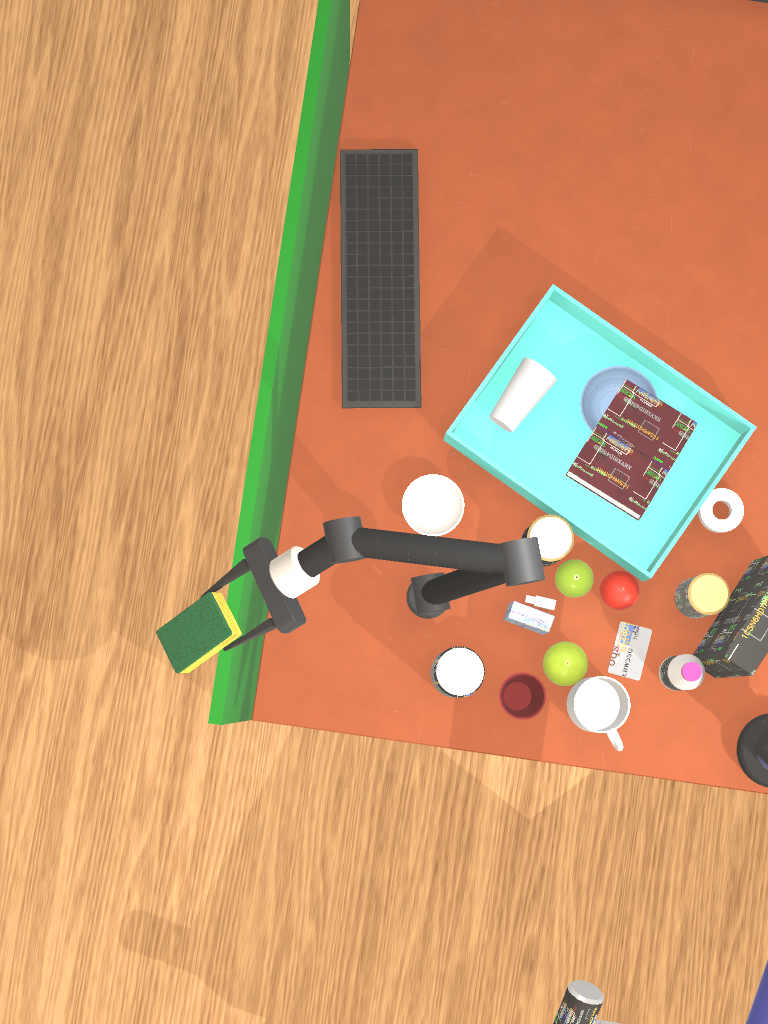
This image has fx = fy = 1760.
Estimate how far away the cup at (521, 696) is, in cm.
289.4
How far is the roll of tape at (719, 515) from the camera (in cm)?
292.0
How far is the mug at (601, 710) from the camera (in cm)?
289.1
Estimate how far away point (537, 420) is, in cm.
289.4
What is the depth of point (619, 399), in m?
2.832
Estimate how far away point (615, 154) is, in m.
2.949
